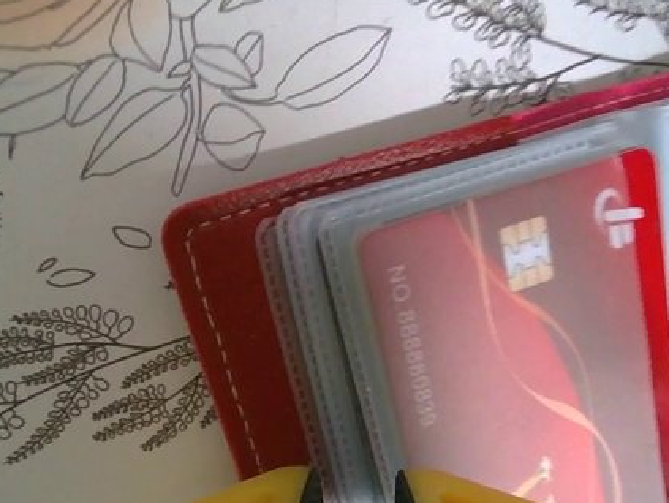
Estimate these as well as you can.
What's the depth of the surface at (62,43) in this frame? -> 8.3 centimetres
What's the distance to the red credit card at pixel (519,364) from the camera position? -> 10.0 centimetres
Work out how far the red cover at pixel (226,302) is from the camera's viewpoint. -> 9.2 centimetres
